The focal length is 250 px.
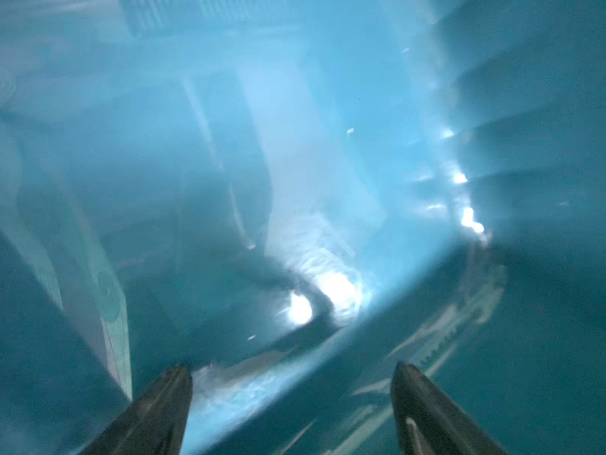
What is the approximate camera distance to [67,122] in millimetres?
77

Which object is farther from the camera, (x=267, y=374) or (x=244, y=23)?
(x=267, y=374)

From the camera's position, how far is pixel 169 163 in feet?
0.288

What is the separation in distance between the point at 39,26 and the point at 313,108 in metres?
0.088

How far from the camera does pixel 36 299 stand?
0.254 ft

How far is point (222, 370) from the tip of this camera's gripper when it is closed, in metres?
0.029

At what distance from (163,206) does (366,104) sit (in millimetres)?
87

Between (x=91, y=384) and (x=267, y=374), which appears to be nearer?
(x=91, y=384)

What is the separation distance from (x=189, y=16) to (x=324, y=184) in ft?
0.236

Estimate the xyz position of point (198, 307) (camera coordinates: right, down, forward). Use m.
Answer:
(-0.041, 0.029, 0.097)

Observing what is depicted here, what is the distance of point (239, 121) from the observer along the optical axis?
0.305 ft

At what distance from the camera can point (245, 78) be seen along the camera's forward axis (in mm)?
91

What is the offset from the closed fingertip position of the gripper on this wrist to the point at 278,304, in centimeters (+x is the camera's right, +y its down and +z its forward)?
(-0.6, -2.0, 1.4)

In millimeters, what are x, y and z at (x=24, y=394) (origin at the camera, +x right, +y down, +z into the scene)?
(-92, 52, 78)

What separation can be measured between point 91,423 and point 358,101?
15.0cm

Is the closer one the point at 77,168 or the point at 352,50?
the point at 77,168

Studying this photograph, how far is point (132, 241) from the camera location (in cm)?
8.7

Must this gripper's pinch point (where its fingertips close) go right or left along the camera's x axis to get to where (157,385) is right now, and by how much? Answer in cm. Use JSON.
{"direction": "left", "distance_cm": 4.1}

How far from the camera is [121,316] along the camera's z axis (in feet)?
0.287

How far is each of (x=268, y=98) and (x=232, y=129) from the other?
0.017 meters

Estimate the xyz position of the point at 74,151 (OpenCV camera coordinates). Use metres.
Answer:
(-0.074, -0.023, 0.078)

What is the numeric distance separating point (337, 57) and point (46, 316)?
13.3cm

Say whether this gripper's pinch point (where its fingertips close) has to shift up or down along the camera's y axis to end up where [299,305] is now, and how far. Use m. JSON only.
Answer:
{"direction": "up", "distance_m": 0.019}

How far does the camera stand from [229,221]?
3.84 inches

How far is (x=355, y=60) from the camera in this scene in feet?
0.331
